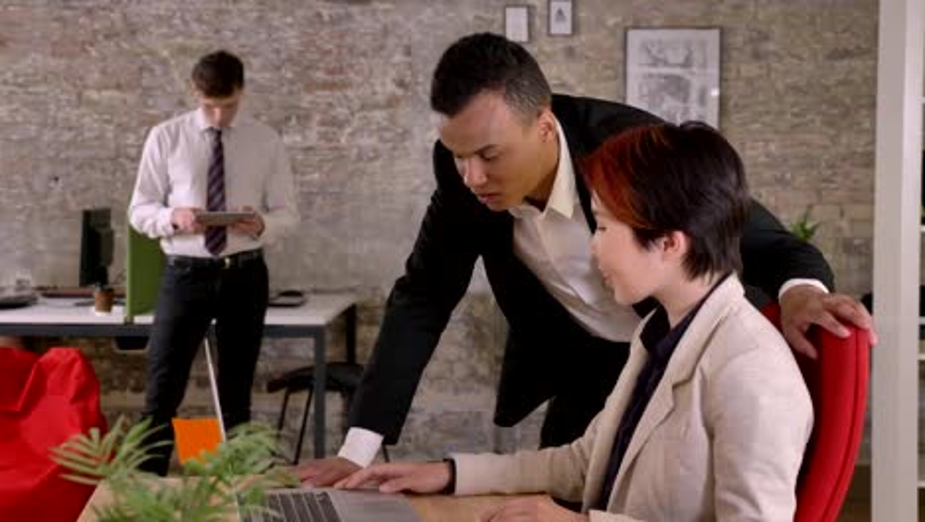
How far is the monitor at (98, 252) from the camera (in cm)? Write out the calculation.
Endpoints: (99, 208), (95, 285)
Physical size ≈ 32.7 cm
Size in the image = sqrt((99 - 95)^2 + (285 - 208)^2) = 77 px
Focal length ≈ 1290 px
Distance from the camera = focal length * physical size / size in the image = 1290 * 32.7 / 77 = 547.8 cm
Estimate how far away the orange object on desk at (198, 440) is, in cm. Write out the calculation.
Endpoints: (174, 438), (223, 438)
Physical size ≈ 4.8 cm
Size in the image = 223 - 174 = 49 px
Distance from the camera = focal length * physical size / size in the image = 1290 * 4.8 / 49 = 126.4 cm
